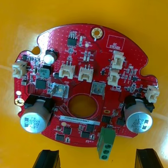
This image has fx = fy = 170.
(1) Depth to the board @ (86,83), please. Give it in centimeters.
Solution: I'd estimate 10.7 centimeters.
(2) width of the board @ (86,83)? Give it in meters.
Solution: Looks like 0.089 meters.
